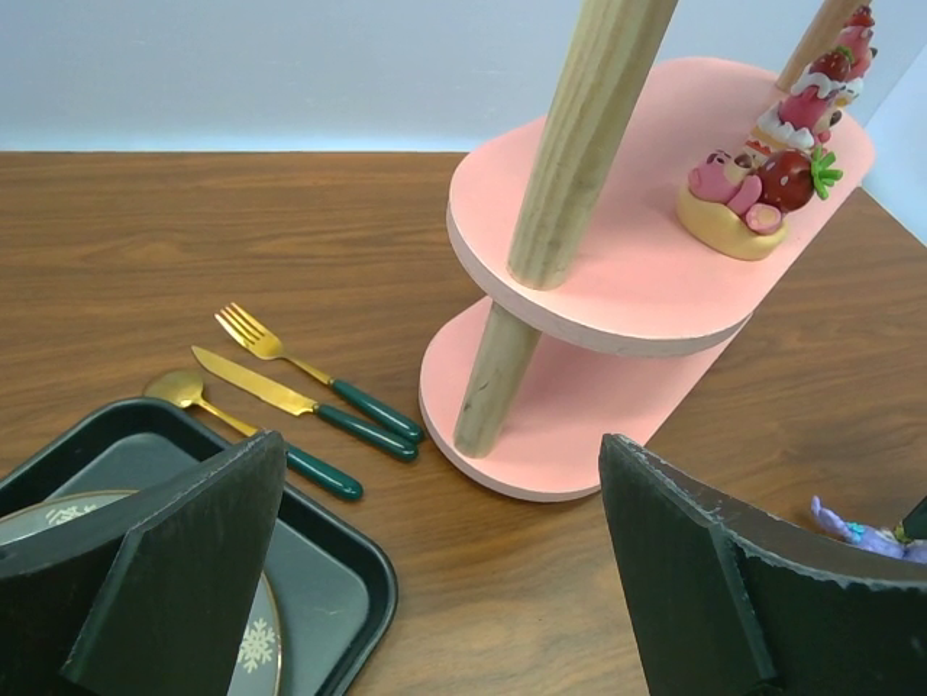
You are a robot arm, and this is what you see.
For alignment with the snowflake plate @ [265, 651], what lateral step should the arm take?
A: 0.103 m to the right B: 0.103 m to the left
B: 0.103 m to the left
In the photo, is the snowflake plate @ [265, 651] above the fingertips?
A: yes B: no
B: no
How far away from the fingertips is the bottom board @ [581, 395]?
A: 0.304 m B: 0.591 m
A: 0.304 m
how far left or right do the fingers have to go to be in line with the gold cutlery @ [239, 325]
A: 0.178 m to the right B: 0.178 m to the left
B: 0.178 m to the left
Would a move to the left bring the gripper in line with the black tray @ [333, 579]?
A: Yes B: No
A: Yes
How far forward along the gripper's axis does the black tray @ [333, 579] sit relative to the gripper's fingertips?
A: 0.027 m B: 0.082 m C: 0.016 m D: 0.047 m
D: 0.047 m
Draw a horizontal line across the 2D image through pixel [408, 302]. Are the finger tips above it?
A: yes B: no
B: no
